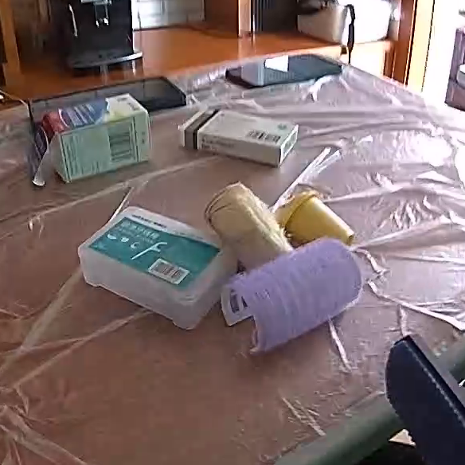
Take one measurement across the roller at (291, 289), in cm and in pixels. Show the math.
Real size ≈ 4.2 cm
Opposite edges: (277, 257), (311, 331)
Apparent size = √((311 - 277)² + (331 - 257)²) = 81 px
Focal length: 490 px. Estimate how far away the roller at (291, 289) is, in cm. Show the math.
Depth = focal length · real size / apparent size = 490 · 4.2 / 81 = 25.4 cm
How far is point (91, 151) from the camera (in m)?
0.381
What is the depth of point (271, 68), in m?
0.576
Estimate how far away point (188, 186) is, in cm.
37.4
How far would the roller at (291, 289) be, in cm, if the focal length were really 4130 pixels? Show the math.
Depth = focal length · real size / apparent size = 4130 · 4.2 / 81 = 214.1 cm
